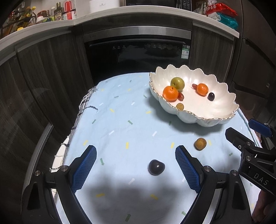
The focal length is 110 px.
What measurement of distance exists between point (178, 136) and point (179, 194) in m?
0.126

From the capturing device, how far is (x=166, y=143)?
21.7 cm

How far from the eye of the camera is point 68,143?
0.704ft

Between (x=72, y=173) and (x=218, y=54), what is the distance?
78.1 cm

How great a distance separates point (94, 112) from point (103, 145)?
108mm

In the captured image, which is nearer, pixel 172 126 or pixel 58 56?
pixel 172 126

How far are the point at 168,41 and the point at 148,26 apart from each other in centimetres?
12.5

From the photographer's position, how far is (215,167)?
0.531 ft

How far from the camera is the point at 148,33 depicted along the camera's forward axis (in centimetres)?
43.8

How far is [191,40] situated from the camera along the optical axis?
1.443 ft

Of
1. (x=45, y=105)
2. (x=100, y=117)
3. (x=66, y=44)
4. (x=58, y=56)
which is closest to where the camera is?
(x=100, y=117)

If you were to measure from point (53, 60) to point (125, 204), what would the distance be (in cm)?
53.0

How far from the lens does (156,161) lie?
16.9cm

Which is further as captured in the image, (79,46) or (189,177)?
(79,46)

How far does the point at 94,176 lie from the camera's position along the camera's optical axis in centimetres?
16.4

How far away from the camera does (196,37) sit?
1.374 ft

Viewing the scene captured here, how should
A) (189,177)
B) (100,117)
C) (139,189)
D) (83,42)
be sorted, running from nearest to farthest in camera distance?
(189,177) → (139,189) → (100,117) → (83,42)

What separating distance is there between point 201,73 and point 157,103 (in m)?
0.233

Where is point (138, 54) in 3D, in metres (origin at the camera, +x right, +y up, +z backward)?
(0.005, 0.314, -0.527)

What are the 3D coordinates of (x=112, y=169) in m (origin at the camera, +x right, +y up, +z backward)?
(-0.047, -0.105, -0.177)

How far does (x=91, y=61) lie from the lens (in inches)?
21.72

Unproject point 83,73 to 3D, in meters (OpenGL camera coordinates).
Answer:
(-0.330, 0.241, -0.576)

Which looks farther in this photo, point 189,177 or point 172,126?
point 172,126
